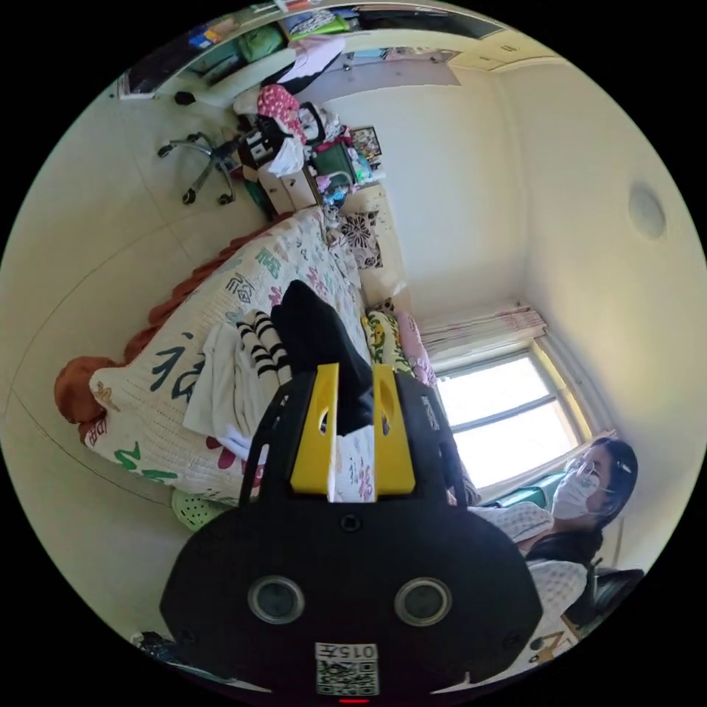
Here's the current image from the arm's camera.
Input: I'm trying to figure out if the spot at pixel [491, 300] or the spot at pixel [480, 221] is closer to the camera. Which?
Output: the spot at pixel [480, 221]
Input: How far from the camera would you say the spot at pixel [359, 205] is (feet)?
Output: 7.6ft
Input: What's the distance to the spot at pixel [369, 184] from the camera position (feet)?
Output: 7.2ft
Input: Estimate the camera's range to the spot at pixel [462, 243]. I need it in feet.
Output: 9.3ft
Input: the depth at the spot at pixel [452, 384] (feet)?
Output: 11.1ft
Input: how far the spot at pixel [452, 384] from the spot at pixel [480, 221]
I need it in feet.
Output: 9.2ft
